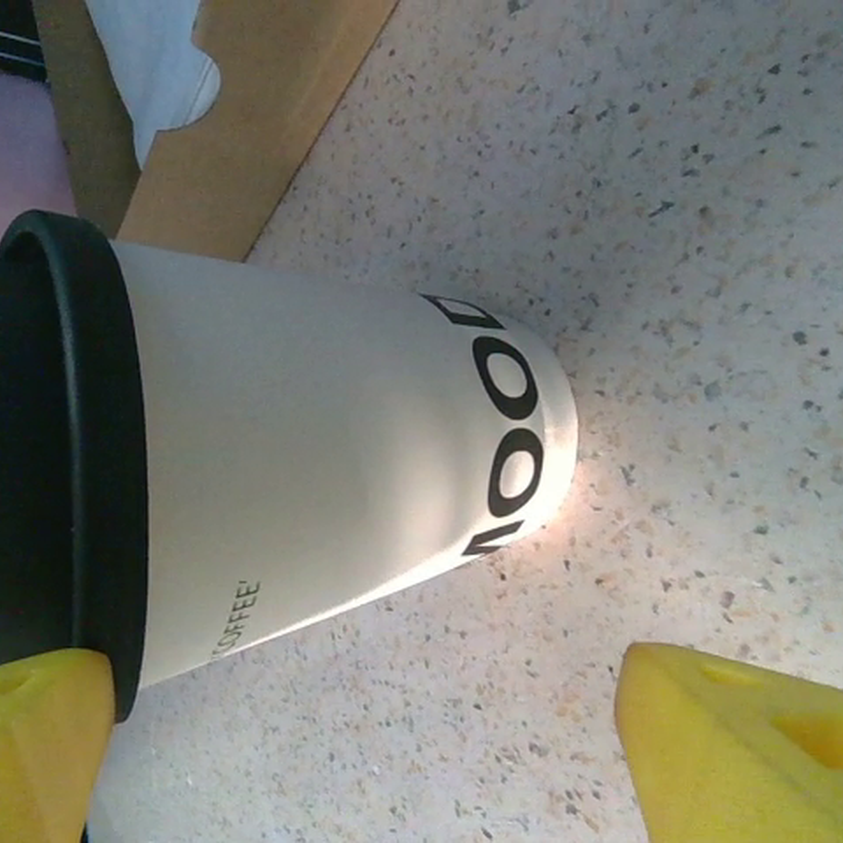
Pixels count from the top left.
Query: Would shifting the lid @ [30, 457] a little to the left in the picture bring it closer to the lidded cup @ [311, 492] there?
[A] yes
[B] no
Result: [B]
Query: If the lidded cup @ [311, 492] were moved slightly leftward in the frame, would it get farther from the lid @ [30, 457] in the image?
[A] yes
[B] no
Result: [B]
